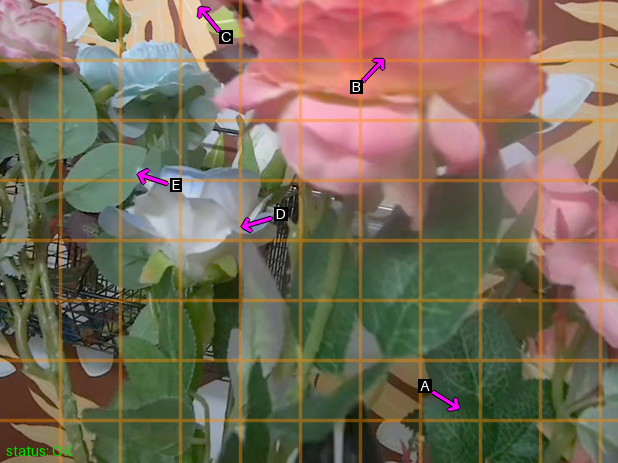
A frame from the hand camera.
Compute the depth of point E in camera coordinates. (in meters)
0.20 metres

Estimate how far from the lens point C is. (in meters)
0.43 metres

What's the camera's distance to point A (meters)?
0.17 metres

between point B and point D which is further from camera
Point D

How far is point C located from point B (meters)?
0.42 metres

